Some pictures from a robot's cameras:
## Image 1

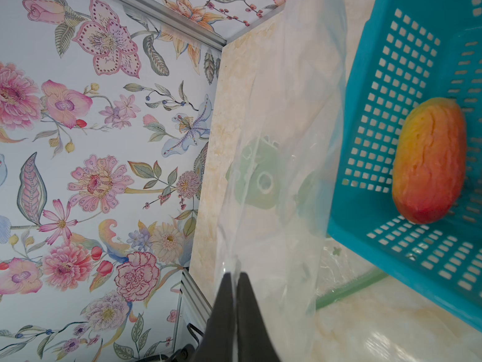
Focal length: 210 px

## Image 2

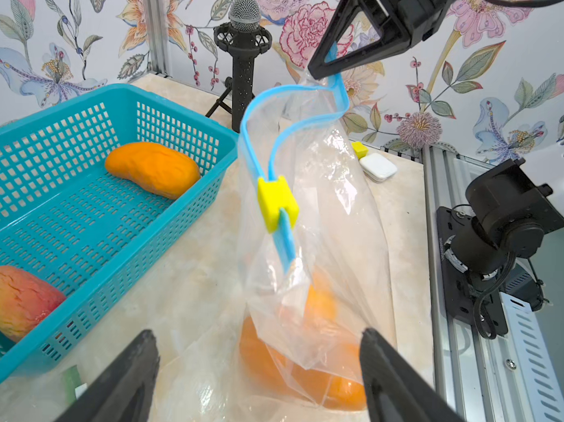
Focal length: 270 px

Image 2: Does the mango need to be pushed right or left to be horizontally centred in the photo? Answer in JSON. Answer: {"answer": "right"}
